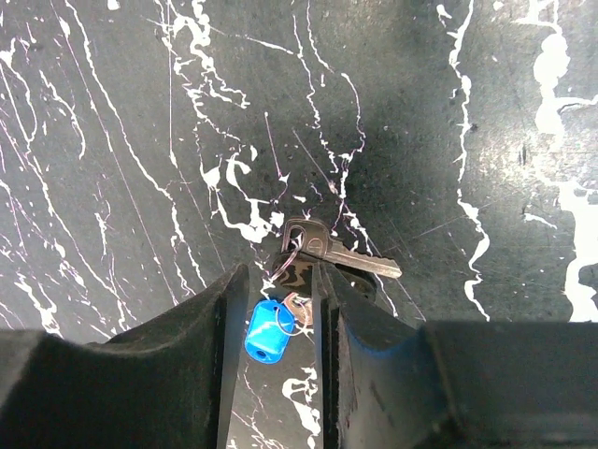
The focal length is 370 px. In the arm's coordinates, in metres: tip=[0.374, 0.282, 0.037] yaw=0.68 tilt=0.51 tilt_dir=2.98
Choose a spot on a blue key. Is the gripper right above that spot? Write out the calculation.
Blue key: pixel (266, 340)
Going straight down, the gripper lands at: (291, 251)
Error right in the image: about -0.014 m
Error up in the image: about -0.062 m
Image right, in the arm's axes = (cos(yaw), sin(yaw)) = (cos(0.68), sin(0.68)) = (0.778, 0.629)
Image up, in the arm's axes = (-sin(yaw), cos(yaw)) = (-0.629, 0.778)
Move = error right * image right + error up * image up = -0.014 * (0.778, 0.629) + (-0.062) * (-0.629, 0.778) = (0.028, -0.057) m
Target = tip + move = (0.374, 0.282) + (0.028, -0.057) = (0.402, 0.225) m
Distance to move = sqrt(0.028^2 + (-0.057)^2) = 0.064 m
Lined up (within 0.02 m)? 0.064 >= 0.02, so no
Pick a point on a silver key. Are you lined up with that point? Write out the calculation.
Silver key: pixel (319, 243)
Going straight down, the gripper lands at: (291, 251)
Error right in the image: about 0.011 m
Error up in the image: about 0.004 m
Image right, in the arm's axes = (cos(yaw), sin(yaw)) = (cos(0.68), sin(0.68)) = (0.778, 0.629)
Image up, in the arm's axes = (-sin(yaw), cos(yaw)) = (-0.629, 0.778)
Move = error right * image right + error up * image up = 0.011 * (0.778, 0.629) + 0.004 * (-0.629, 0.778) = (0.006, 0.010) m
Target = tip + move = (0.374, 0.282) + (0.006, 0.010) = (0.380, 0.292) m
Distance to move = sqrt(0.006^2 + 0.010^2) = 0.012 m
Lined up (within 0.02 m)? 0.012 < 0.02, so yes
